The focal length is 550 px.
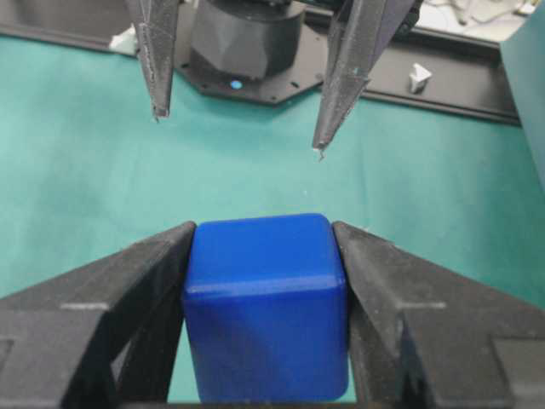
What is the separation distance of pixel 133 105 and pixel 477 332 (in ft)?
1.789

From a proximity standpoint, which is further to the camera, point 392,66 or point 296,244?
point 392,66

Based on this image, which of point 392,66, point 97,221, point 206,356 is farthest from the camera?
point 392,66

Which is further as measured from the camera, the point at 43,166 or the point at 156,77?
the point at 43,166

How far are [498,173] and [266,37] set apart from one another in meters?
0.294

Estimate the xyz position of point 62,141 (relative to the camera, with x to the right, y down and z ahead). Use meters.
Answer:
(-0.200, -0.069, 0.538)

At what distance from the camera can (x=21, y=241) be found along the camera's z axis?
469 millimetres

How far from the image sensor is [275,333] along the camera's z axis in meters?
0.134

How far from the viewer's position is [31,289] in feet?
0.315

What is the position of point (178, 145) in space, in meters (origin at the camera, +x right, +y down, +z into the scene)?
(-0.091, -0.068, 0.560)

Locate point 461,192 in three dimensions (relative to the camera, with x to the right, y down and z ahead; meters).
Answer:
(0.206, -0.020, 0.586)

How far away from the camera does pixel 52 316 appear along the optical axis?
0.277ft

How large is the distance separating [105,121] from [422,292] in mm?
516

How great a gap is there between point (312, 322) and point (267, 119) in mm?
486

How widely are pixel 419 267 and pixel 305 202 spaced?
17.17 inches

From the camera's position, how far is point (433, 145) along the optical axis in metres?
0.621

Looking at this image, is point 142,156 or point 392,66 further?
point 392,66

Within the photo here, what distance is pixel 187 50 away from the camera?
617 mm

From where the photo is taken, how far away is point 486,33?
0.784 meters

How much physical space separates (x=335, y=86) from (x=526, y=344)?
0.525 ft

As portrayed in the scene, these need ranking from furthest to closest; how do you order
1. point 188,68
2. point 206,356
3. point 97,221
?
point 188,68 > point 97,221 > point 206,356

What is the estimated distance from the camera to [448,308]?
3.46 inches

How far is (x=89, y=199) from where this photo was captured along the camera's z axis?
504 millimetres
